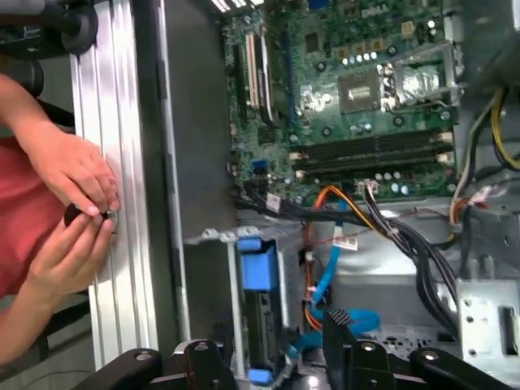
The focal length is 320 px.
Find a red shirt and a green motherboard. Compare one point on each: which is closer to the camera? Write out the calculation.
Red shirt: at (31, 211), depth ≈ 63.6 cm
Green motherboard: at (340, 103), depth ≈ 35.7 cm
Depths: 35.7 < 63.6
Closer to the camera: green motherboard
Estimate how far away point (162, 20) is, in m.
0.262
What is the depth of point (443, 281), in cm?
25.6
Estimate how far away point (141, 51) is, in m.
0.263
